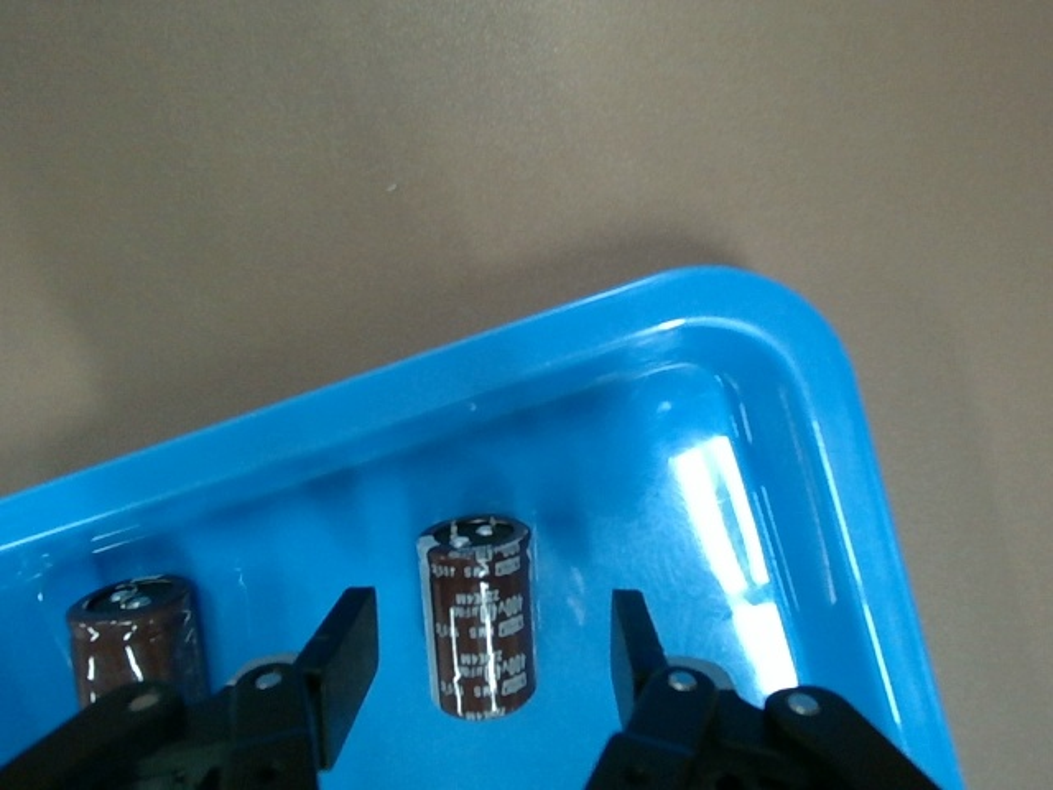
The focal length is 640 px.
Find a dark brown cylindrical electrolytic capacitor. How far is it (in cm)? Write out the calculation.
Pixel: (473, 558)
Edge pixels: (472, 518), (481, 718)
Size in the image = sqrt((481 - 472)^2 + (718 - 518)^2) = 200 px
True size: about 5.0 cm
Distance = focal length * true size / size in the image = 640 * 5.0 / 200 = 16.0 cm
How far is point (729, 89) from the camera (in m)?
0.166
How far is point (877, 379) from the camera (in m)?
0.176
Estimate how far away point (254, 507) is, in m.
0.185
